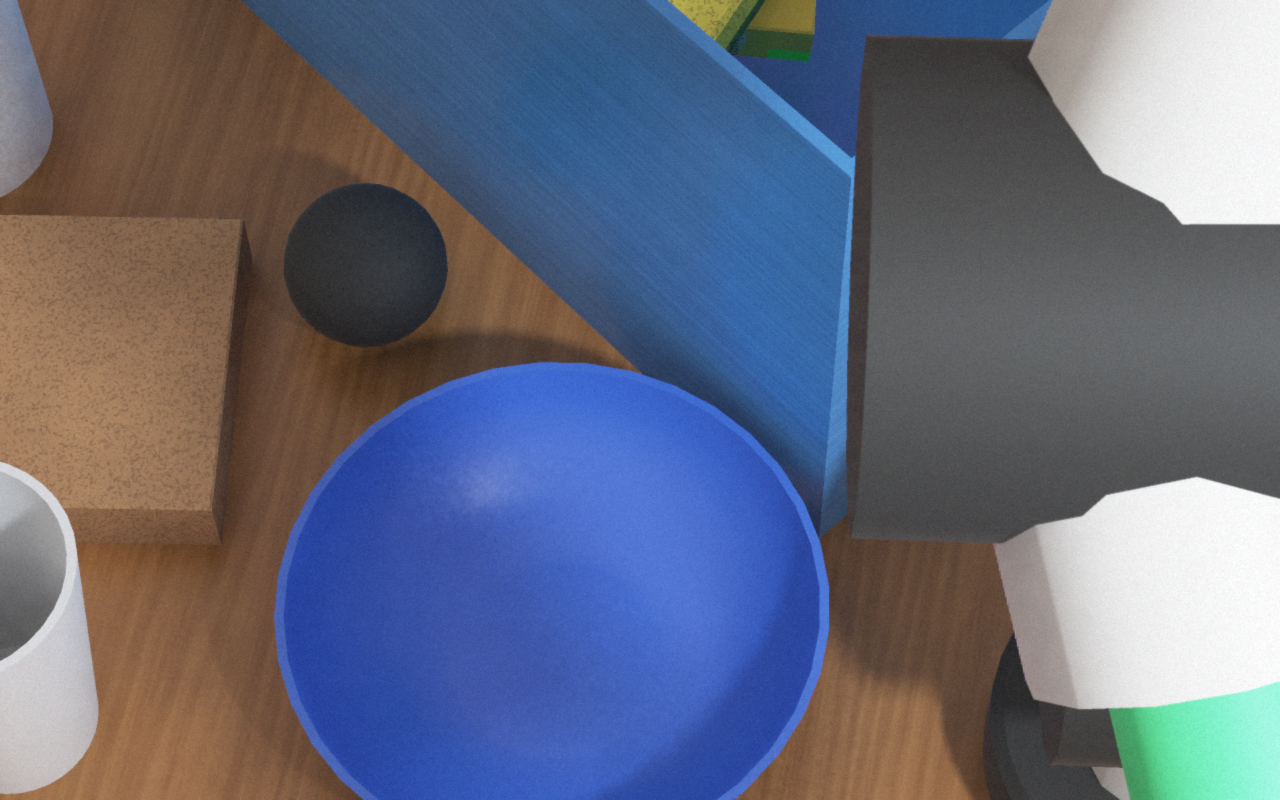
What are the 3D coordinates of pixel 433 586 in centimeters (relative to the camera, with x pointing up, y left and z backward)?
(-6.2, 6.9, -102.2)

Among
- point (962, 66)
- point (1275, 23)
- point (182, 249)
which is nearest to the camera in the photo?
point (1275, 23)

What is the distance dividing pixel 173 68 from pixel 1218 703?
0.66 m

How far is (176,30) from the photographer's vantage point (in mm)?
1143

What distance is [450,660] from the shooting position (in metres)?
1.01

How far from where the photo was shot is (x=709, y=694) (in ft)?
3.28

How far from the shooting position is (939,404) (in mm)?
537

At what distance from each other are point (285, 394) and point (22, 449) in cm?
9.5

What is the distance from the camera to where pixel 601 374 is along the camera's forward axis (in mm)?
1014

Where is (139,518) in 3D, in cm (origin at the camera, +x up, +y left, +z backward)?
(-4.0, 16.7, -102.0)

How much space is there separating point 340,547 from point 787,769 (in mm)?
164

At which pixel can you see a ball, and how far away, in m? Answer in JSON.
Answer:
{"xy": [365, 265], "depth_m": 1.029}

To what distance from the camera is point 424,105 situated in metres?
1.07

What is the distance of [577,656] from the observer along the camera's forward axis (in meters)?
1.01

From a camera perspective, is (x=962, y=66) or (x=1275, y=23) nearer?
(x=1275, y=23)

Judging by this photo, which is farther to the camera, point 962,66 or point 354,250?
point 354,250

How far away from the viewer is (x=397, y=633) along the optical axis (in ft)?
3.32

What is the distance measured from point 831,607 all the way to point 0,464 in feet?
0.92
